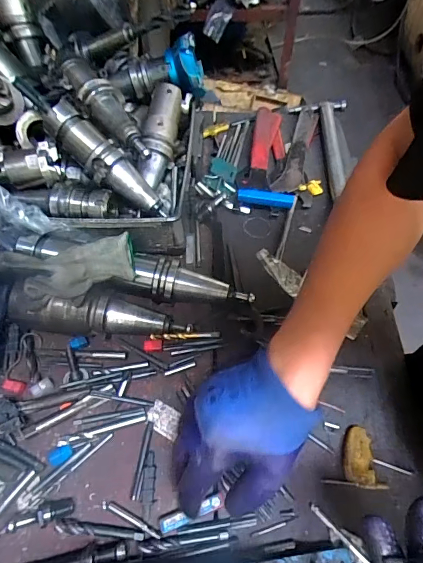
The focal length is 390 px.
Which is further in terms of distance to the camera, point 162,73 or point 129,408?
point 162,73

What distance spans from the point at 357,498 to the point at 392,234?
0.916 ft

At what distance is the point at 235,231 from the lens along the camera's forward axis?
0.59m

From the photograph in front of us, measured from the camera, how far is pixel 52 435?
0.43 m

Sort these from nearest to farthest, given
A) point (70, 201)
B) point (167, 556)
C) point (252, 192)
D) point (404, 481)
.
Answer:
point (167, 556), point (404, 481), point (70, 201), point (252, 192)

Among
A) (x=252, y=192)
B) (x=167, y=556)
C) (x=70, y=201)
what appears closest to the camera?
(x=167, y=556)

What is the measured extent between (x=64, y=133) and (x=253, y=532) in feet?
1.65

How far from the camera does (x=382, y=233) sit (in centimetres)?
34.6

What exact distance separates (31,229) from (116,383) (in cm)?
21.8

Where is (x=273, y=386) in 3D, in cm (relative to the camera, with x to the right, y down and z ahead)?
(5.1, 8.6, 31.1)

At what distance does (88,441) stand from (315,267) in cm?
30.2

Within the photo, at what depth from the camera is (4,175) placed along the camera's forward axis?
0.51 metres

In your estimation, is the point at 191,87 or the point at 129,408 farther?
the point at 191,87

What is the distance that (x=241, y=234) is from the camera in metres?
0.59

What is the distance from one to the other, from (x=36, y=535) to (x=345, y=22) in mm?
2661

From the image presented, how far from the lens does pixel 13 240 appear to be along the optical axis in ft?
1.65

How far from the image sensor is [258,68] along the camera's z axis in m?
1.58

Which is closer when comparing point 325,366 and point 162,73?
point 325,366

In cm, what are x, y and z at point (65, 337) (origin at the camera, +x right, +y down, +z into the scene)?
(-18.0, 7.0, 48.8)

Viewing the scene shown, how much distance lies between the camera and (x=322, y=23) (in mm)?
2196

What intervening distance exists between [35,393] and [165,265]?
0.21m

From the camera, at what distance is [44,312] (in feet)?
1.50

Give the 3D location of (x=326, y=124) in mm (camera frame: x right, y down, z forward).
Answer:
(207, -281, 698)
